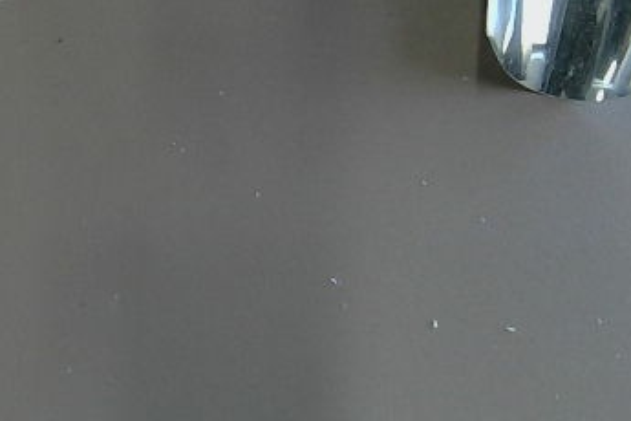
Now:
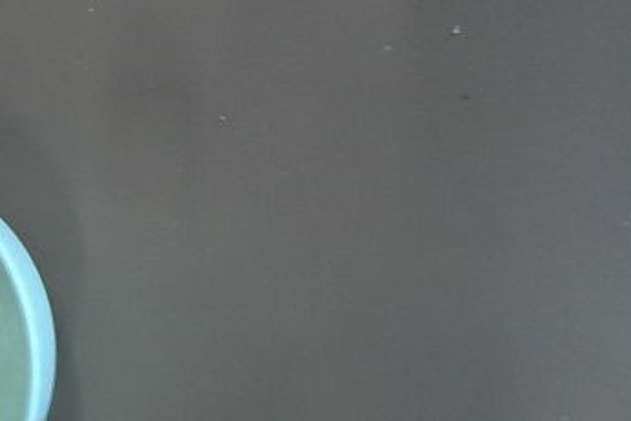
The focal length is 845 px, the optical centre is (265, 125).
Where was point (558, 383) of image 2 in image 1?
[115, 270]
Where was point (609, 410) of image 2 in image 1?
[152, 291]
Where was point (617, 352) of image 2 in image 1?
[160, 245]
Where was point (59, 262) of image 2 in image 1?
out of view
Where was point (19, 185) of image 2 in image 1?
out of view
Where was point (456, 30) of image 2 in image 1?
out of view
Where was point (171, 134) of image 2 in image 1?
out of view
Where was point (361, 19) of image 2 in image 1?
out of view
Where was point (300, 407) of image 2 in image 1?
out of view
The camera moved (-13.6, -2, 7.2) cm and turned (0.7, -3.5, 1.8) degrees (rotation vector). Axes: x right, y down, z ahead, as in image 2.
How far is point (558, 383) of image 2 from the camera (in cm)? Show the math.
Same point in image 1: (115, 270)
Lens distortion: small
Corrected for the turn = (115, 270) rotated by (-0.7, 3.5, -1.8) degrees = (172, 283)
Shift in x = 172 - 558 = -386 px
Pixels from centre = 172 - 265 = -93 px
Depth = (focal length · move right - pixels from centre · move ahead) / shift = (845 · (-13.6) - (-93) · 7.2) / (-386) = (-11492 - (-669.6)) / (-386) = -10822.4 / (-386) = 28.0 cm
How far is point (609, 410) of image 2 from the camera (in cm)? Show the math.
Same point in image 1: (152, 291)
Lens distortion: small
Corrected for the turn = (152, 291) rotated by (-0.7, 3.5, -1.8) degrees = (209, 303)
Shift in x = 209 - 609 = -400 px
Pixels from centre = 209 - 265 = -56 px
Depth = (focal length · move right - pixels from centre · move ahead) / shift = (845 · (-13.6) - (-56) · 7.2) / (-400) = (-11492 - (-403.2)) / (-400) = -11088.8 / (-400) = 27.7 cm
